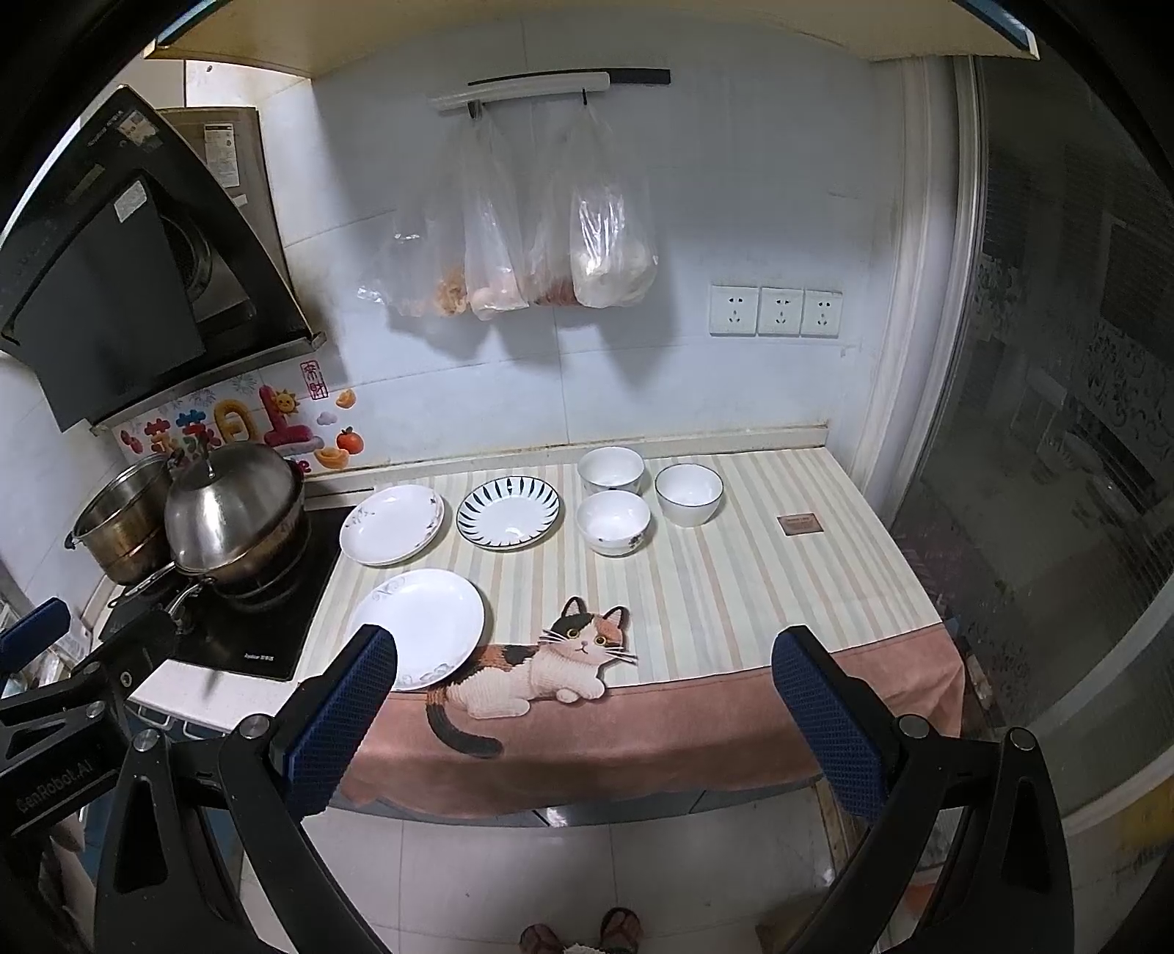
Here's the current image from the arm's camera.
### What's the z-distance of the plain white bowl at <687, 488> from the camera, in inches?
28.7 in or so.

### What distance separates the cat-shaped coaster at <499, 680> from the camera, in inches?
It's about 20.9 in away.

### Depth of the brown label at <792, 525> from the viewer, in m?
0.704 m or so.

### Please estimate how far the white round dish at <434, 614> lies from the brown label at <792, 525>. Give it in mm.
The distance is about 587 mm.

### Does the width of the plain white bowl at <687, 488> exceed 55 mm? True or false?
true

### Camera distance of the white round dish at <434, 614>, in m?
0.612 m, roughly.

